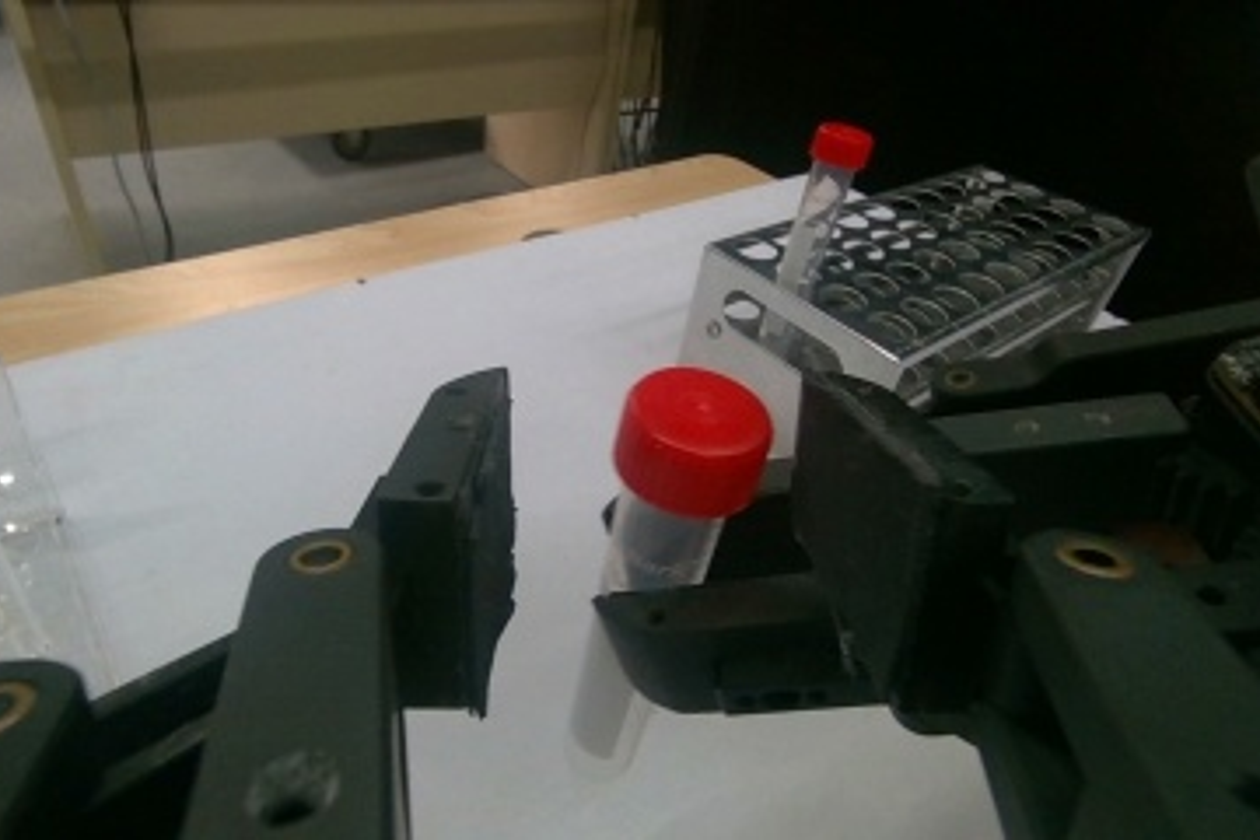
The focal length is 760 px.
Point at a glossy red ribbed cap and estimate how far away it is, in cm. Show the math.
Pixel: (694, 442)
Edges: (620, 424), (763, 459)
Apparent size = √((763 - 620)² + (459 - 424)²) = 147 px
True size ≈ 1.9 cm
Depth = focal length × true size / apparent size = 760 × 1.9 / 147 = 9.8 cm
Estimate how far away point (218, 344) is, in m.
0.361
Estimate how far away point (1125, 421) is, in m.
0.121
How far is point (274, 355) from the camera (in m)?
0.359
